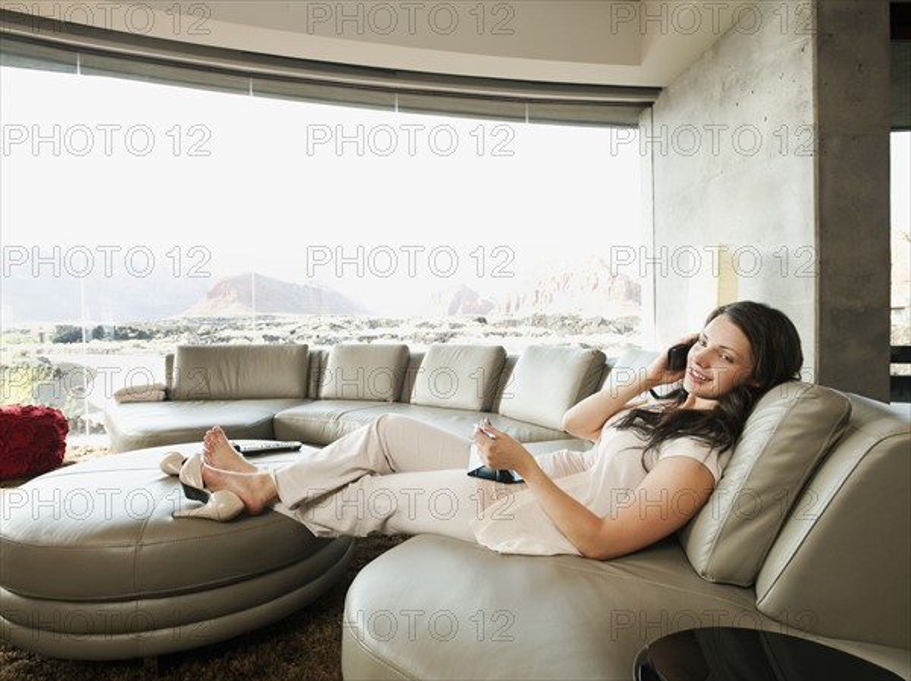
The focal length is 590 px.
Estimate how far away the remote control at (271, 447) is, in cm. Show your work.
Opposite edges: (231, 445), (303, 445)
Real size parallel to the image plane ≈ 27.9 cm
Apparent size = 303 − 231 = 72 px
Depth = focal length × real size / apparent size = 590 × 27.9 / 72 = 228.6 cm
